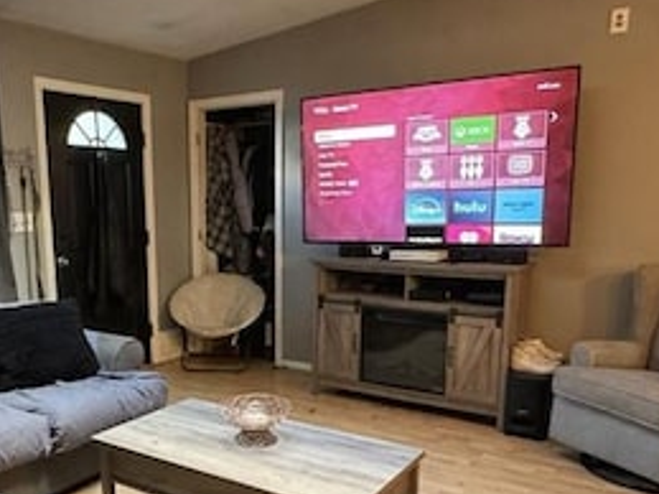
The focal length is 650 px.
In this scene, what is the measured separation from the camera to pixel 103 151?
15.1 ft

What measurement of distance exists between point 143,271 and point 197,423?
2.81m

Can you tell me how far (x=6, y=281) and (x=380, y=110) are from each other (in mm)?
2497

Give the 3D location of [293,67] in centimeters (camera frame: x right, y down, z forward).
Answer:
(-31, -125, 489)

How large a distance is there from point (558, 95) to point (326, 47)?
1.70 metres

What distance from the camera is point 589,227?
403 cm

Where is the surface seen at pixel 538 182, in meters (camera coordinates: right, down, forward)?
(1.08, -0.31, 3.80)

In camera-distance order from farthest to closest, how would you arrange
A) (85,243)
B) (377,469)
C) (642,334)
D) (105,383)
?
1. (85,243)
2. (642,334)
3. (105,383)
4. (377,469)

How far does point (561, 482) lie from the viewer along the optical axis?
10.1 feet

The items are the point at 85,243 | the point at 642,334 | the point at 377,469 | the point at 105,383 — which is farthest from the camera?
the point at 85,243

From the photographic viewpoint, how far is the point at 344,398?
14.2 feet

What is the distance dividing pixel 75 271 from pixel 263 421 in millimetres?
2736

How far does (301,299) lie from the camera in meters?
5.00

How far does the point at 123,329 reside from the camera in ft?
15.6

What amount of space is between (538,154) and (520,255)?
61 cm

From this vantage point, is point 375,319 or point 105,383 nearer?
point 105,383

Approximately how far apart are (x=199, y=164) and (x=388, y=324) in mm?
2193

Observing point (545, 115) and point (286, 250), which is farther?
point (286, 250)

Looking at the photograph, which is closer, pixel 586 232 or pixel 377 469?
pixel 377 469

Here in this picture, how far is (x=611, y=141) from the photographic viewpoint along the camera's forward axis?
157 inches

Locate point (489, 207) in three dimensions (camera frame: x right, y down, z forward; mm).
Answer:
(867, -187, 3932)

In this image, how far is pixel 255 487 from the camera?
186 cm

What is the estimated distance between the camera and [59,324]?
3.10 metres
